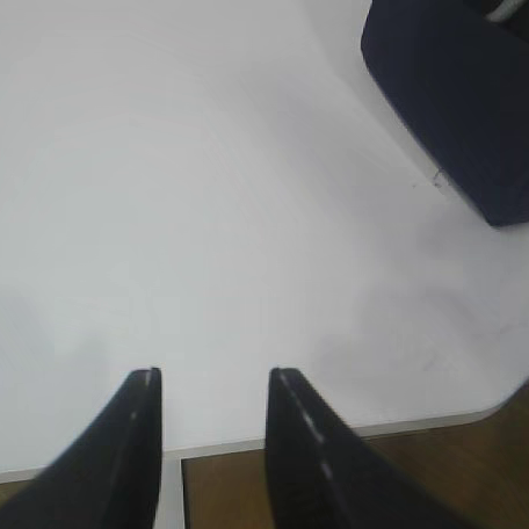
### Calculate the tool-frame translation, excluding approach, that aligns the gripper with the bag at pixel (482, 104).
17.3 centimeters right, then 3.6 centimeters up

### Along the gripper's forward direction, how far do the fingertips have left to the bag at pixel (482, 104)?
27.9 centimeters

